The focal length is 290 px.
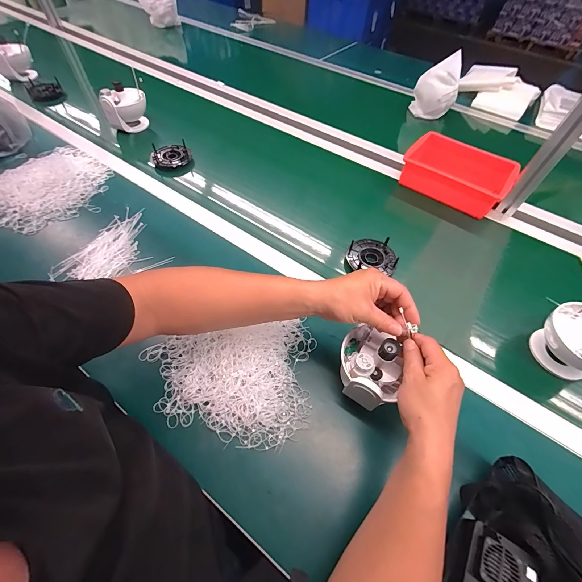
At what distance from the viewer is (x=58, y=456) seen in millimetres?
219

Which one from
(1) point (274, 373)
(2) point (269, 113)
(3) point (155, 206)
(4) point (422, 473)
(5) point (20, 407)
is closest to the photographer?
(5) point (20, 407)

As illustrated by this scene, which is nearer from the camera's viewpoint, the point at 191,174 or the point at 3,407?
the point at 3,407

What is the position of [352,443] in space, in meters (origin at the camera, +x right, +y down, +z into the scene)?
(0.089, 0.219, 0.415)

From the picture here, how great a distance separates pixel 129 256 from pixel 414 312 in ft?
1.776

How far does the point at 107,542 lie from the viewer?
205 millimetres

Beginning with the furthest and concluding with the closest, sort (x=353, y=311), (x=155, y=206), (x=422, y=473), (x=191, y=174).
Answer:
(x=191, y=174) → (x=155, y=206) → (x=353, y=311) → (x=422, y=473)

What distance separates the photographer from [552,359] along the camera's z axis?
0.487 metres

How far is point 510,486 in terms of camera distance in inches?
13.81

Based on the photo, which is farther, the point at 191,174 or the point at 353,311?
the point at 191,174

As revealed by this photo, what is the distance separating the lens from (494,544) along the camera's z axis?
31.8 cm

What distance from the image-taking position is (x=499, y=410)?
1.442 ft

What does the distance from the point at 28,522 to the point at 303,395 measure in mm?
322

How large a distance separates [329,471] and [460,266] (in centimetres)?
48.1

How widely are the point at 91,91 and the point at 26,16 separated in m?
0.896

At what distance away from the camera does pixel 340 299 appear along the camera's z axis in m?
0.365

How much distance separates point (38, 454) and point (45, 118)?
113.9cm

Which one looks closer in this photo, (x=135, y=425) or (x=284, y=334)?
(x=135, y=425)

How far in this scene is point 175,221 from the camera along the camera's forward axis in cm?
65.6

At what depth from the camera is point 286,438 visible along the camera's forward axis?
0.409 meters

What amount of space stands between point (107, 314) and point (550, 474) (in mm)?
593

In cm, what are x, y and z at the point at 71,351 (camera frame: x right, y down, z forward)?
(-21.3, 5.9, 28.0)

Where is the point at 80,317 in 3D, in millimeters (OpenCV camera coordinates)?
(-203, 26, 279)
